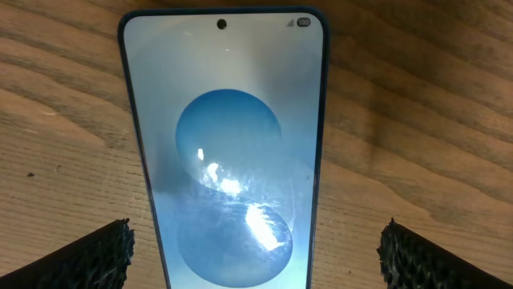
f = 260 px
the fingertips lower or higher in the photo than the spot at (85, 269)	higher
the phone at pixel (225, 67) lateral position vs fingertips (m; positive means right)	-0.011
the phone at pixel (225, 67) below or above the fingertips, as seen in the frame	above
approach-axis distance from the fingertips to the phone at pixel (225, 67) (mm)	27
